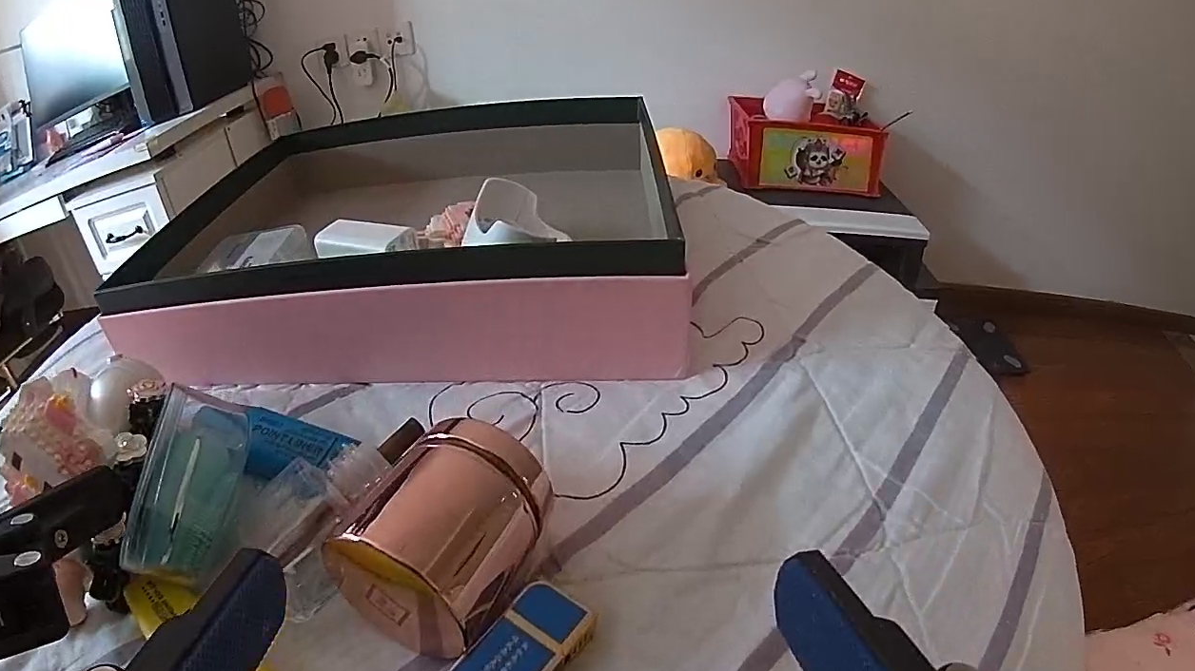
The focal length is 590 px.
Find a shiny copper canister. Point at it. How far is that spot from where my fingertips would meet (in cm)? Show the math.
Where the fingertips would meet: at (530, 552), depth ≈ 12.9 cm
Shiny copper canister: at (433, 561), depth ≈ 13.2 cm
Ahead = object depth - fingertip depth = 13.2 - 12.9 = 0.3 cm
Right of the fingertips ≈ -2.3 cm
Down from the fingertips ≈ 0.3 cm
Straight-line distance = √(ahead² + right² + down²) = √(0.3² + (-2.3)² + 0.3²) = 2.3 cm
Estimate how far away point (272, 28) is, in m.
1.176
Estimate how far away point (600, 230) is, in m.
0.329
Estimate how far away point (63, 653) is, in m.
0.144
